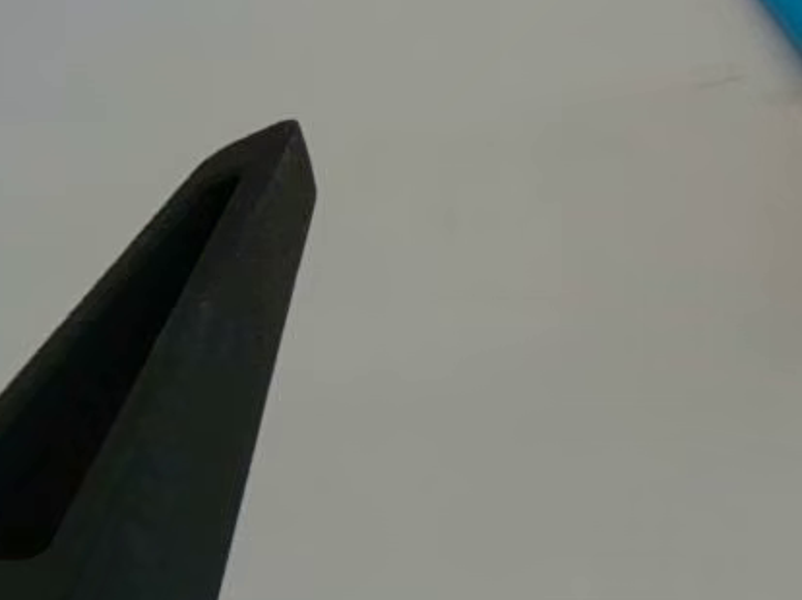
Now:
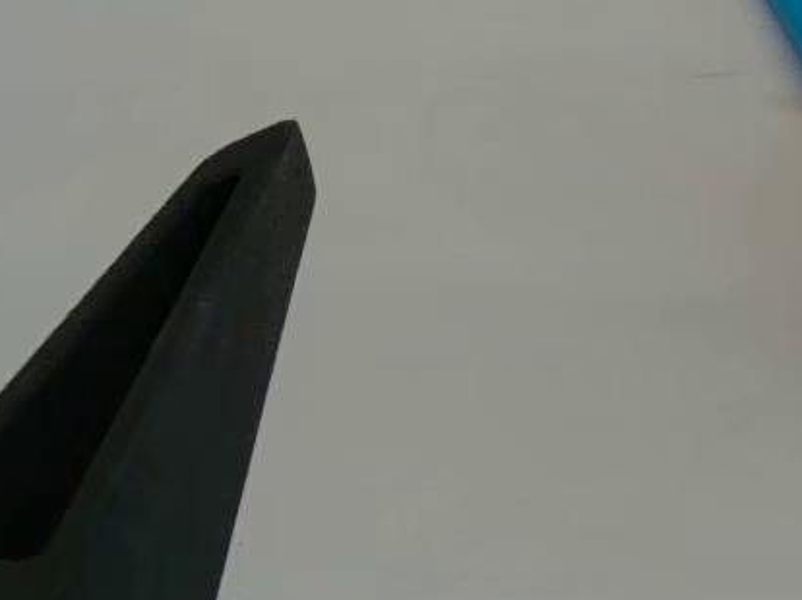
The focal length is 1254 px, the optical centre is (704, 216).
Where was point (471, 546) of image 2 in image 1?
[527, 589]
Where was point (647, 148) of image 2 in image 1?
[656, 167]
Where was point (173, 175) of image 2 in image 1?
hidden
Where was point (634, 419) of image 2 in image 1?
[671, 438]
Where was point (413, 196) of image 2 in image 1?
[436, 255]
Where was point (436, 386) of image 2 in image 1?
[478, 437]
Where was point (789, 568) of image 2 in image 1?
out of view
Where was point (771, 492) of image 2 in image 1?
out of view
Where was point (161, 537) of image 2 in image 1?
on the gripper
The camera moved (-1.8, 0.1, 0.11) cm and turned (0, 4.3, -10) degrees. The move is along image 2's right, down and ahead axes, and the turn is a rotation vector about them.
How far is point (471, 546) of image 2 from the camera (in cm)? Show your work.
Match in image 1: (527, 589)
Lens distortion: small
Corrected for the turn = (527, 589) rotated by (0, -4.3, 10) degrees = (367, 550)
Shift in x = 367 − 471 = -104 px
Pixels from centre = 367 − 704 = -337 px
Depth = (focal length × move right − pixels from centre × move ahead) ÷ shift = (1254 × (-1.8) − (-337) × 0.11) ÷ (-104) = (-2257.2 − (-37.07)) ÷ (-104) = -2220.13 ÷ (-104) = 21.3 cm
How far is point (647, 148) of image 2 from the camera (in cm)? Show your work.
Match in image 1: (656, 167)
Lens distortion: small
Corrected for the turn = (656, 167) rotated by (0, -4.3, 10) degrees = (571, 151)
Shift in x = 571 − 647 = -76 px
Pixels from centre = 571 − 704 = -133 px
Depth = (focal length × move right − pixels from centre × move ahead) ÷ shift = (1254 × (-1.8) − (-133) × 0.11) ÷ (-76) = (-2257.2 − (-14.63)) ÷ (-76) = -2242.57 ÷ (-76) = 29.5 cm
